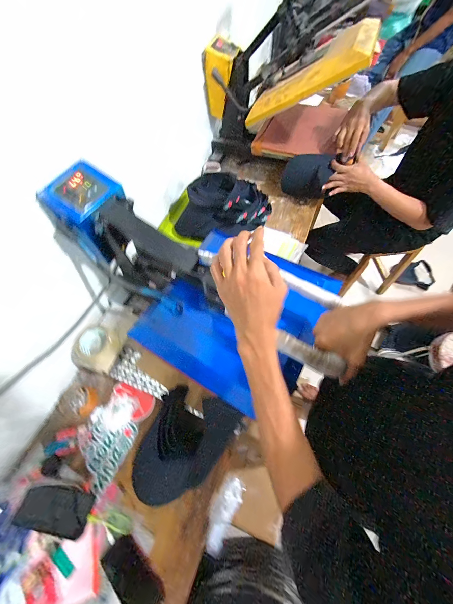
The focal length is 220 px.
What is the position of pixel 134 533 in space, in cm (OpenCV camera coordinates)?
(-21.5, 54.1, 52.4)

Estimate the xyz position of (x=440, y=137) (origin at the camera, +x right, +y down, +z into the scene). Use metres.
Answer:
(1.042, -0.799, 1.095)

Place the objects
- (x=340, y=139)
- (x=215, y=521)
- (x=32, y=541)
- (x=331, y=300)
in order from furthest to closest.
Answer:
1. (x=215, y=521)
2. (x=340, y=139)
3. (x=32, y=541)
4. (x=331, y=300)

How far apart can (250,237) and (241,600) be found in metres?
0.908

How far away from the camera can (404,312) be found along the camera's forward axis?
32.7 cm

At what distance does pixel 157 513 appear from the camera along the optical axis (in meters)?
0.537

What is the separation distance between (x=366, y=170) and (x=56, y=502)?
1.330m

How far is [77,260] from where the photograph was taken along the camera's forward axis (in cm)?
60.5

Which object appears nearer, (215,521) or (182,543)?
(182,543)

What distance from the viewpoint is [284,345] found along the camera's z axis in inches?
14.88

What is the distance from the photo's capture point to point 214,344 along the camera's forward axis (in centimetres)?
47.7

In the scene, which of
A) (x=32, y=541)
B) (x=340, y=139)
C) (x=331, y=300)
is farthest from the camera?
(x=340, y=139)

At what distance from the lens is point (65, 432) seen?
0.621 m

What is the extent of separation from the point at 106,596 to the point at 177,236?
954 mm

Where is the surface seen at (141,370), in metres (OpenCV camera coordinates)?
(-0.247, 0.198, 0.651)

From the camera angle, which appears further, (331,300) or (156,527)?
(156,527)

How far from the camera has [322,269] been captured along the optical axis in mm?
1557

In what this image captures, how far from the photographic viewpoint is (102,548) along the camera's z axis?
1.657ft

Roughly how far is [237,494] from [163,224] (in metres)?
1.279

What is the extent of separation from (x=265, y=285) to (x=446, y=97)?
1301 mm

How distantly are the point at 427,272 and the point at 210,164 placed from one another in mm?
1676

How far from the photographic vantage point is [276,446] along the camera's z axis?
0.876 feet
